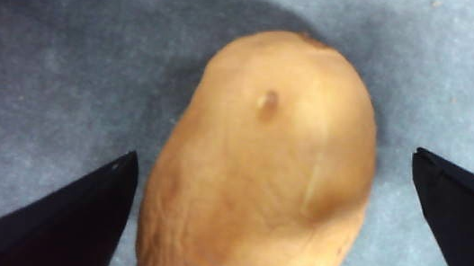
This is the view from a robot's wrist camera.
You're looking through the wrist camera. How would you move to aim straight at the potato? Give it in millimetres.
Left 3 mm, up 20 mm
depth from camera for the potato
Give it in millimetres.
95 mm
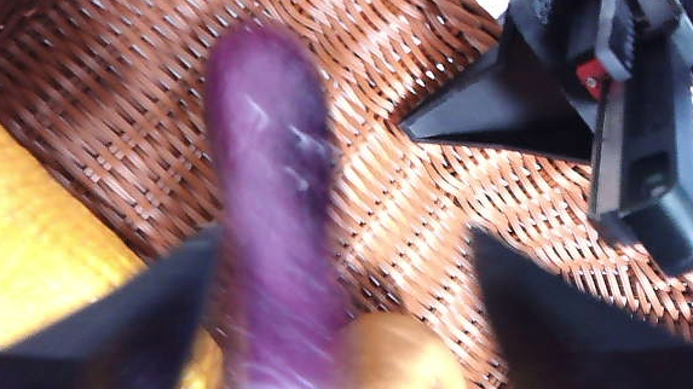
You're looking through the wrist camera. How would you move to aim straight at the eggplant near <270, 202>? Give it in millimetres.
Left 17 mm, up 11 mm
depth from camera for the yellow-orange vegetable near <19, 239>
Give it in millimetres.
171 mm
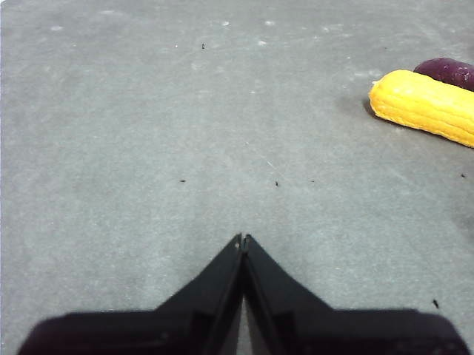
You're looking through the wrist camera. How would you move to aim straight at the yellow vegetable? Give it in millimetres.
Right 152 mm, up 27 mm
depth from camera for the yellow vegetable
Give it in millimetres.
286 mm
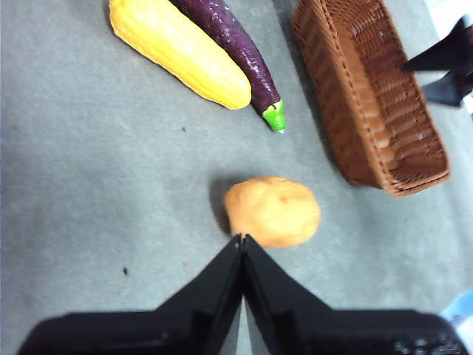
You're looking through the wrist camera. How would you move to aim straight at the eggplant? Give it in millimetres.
Left 6 mm, up 73 mm
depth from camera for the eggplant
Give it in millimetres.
310 mm
